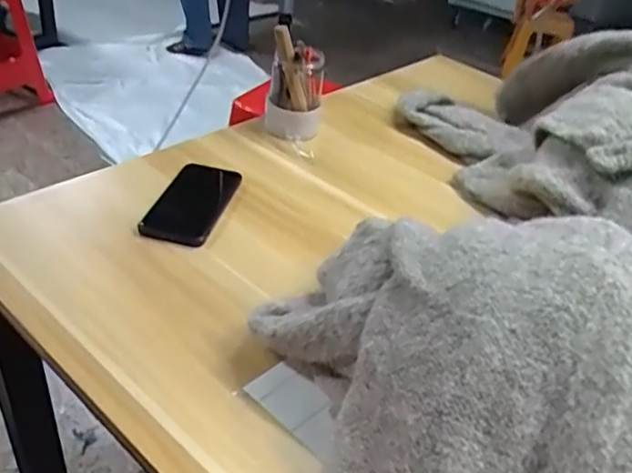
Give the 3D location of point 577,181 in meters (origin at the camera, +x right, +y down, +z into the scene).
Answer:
(0.292, -0.061, 0.679)

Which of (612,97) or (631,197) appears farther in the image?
(612,97)

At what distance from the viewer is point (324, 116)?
0.90 m

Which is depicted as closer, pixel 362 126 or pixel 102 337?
pixel 102 337

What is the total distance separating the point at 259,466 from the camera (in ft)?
1.55

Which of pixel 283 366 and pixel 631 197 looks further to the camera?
pixel 631 197

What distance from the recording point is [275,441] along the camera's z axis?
48.7 cm

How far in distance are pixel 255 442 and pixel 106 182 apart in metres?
0.38

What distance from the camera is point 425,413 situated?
1.334ft

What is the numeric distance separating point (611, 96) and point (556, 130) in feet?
0.26

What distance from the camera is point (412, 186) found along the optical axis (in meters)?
1.00

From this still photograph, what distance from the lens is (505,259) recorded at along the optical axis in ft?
1.49

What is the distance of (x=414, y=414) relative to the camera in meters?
0.41

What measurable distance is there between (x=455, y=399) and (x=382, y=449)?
63 millimetres

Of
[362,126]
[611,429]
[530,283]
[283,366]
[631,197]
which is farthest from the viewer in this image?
[362,126]

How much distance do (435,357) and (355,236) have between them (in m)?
0.16

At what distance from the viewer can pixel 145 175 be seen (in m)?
0.74

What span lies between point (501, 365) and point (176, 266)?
0.36 m

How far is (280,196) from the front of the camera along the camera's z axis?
78.5 cm

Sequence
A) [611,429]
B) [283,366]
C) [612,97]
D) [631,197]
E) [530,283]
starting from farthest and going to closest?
[612,97], [631,197], [283,366], [530,283], [611,429]

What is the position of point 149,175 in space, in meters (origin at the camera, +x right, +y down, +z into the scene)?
(-0.200, -0.074, 0.733)

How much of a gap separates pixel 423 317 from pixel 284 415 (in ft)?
0.49

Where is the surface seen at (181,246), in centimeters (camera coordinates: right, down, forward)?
(-14.6, 1.0, 65.9)
